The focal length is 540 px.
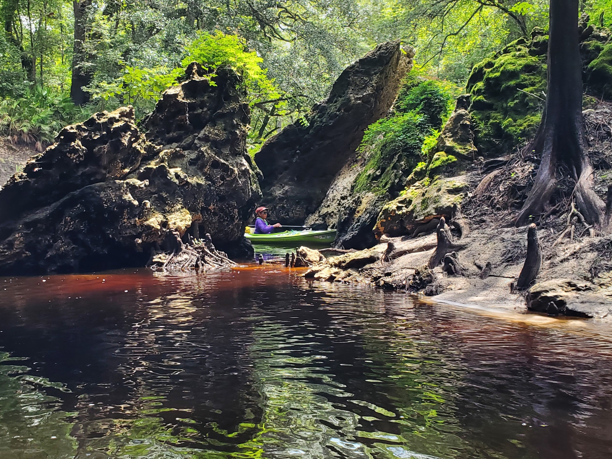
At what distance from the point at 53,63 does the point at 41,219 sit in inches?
1294

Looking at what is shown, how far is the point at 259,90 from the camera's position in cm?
2380

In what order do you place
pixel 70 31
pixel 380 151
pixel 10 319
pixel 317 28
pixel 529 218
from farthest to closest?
pixel 70 31, pixel 317 28, pixel 380 151, pixel 529 218, pixel 10 319

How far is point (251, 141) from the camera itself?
3315 cm

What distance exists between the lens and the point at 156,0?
997 inches

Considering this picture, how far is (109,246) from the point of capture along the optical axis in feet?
46.7

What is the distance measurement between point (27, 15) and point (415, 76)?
77.5 ft

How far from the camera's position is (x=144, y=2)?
83.9 ft

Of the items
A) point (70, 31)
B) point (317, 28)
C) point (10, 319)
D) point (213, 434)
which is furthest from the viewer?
point (70, 31)

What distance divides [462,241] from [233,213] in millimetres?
7676

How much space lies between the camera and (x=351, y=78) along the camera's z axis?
21958 millimetres

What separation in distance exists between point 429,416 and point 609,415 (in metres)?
1.35

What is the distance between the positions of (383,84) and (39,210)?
1396 centimetres

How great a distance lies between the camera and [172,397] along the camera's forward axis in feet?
15.0

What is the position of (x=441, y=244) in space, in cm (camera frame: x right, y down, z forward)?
(265, 28, 1034)

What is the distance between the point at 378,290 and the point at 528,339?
4368mm

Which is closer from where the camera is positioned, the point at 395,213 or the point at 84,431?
the point at 84,431

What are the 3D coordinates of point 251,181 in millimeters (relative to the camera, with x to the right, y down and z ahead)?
(-1665, -1500, 16889)

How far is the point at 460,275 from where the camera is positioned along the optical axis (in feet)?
32.5

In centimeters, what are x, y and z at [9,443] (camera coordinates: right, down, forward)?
(-196, 142, 369)

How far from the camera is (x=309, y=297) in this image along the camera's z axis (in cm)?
952

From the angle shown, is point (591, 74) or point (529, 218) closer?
point (529, 218)

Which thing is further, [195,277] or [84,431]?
[195,277]
